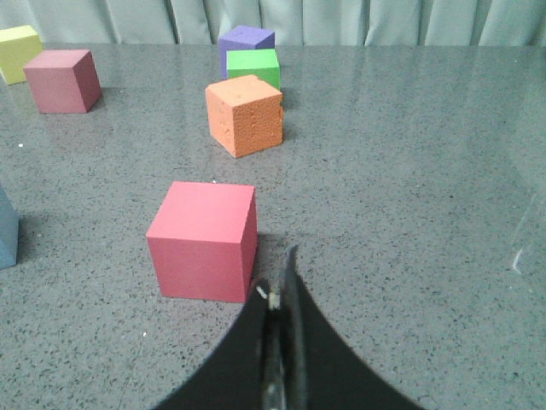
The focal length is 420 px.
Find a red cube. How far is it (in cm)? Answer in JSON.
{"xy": [201, 237], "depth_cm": 26.7}
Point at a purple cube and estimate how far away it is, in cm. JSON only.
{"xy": [245, 38], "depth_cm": 57.7}
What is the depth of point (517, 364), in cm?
25.9
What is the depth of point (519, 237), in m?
0.34
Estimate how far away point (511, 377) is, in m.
0.25
